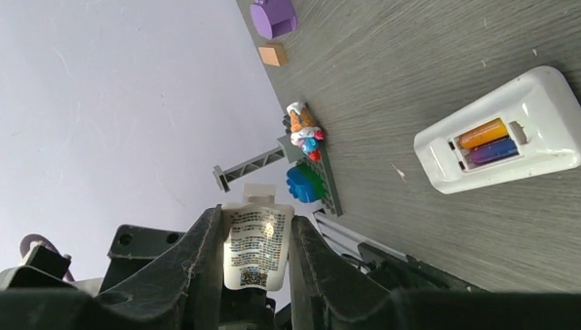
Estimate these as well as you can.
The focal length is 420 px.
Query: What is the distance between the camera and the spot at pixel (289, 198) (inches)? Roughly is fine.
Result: Depth: 31 inches.
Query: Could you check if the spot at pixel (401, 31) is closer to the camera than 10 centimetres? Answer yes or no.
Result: No
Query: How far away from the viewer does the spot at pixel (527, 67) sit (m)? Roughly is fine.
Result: The spot at pixel (527, 67) sits about 0.22 metres away.
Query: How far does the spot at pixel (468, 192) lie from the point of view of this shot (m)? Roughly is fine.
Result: It's 0.31 metres away.
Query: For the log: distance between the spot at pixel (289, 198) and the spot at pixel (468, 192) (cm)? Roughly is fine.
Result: They're about 49 centimetres apart.
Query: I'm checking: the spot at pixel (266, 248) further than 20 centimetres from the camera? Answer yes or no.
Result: No
